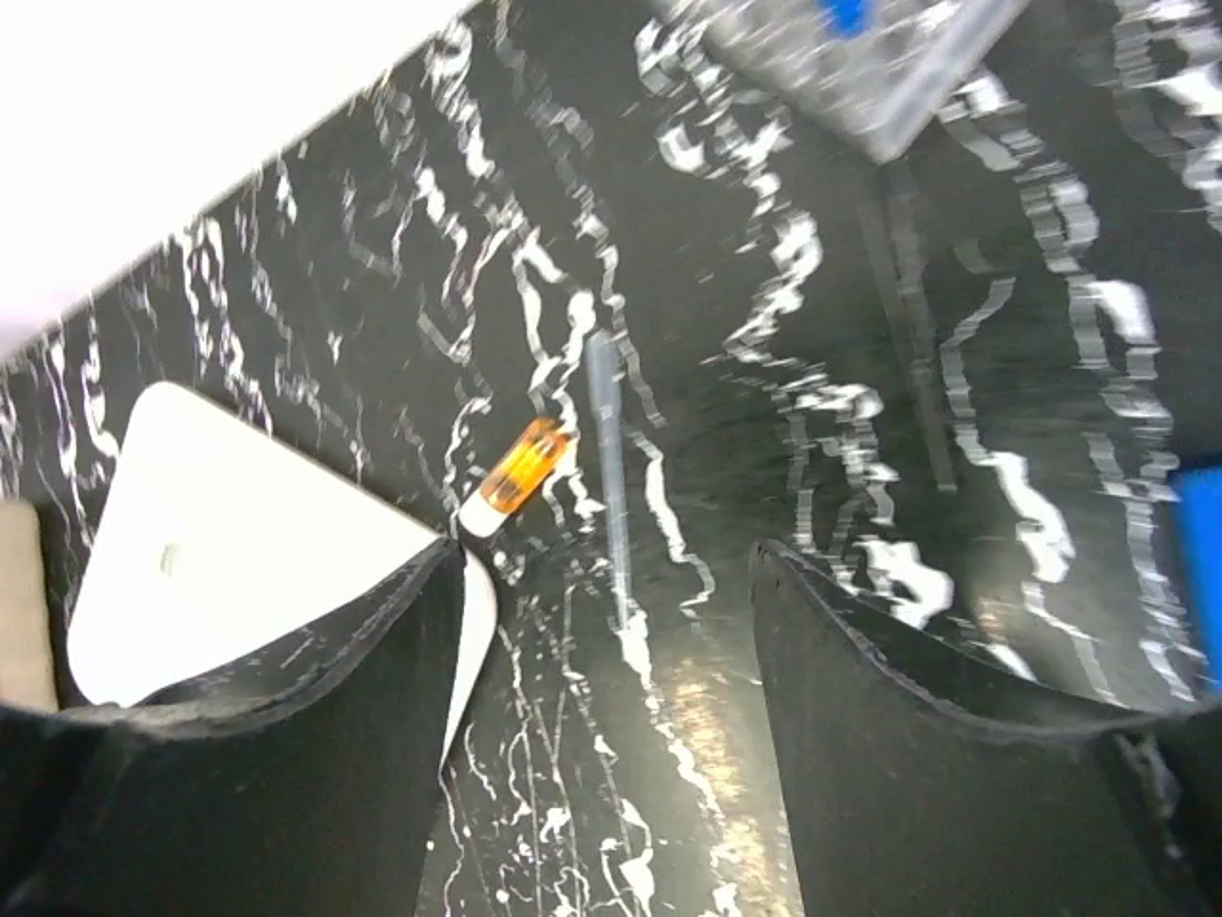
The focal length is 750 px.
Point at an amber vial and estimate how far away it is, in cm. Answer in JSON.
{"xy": [537, 453], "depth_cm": 36.6}
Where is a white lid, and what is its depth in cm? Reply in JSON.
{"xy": [482, 516], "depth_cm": 36.8}
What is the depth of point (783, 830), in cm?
32.4
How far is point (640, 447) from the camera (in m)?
0.354
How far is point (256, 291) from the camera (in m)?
0.459
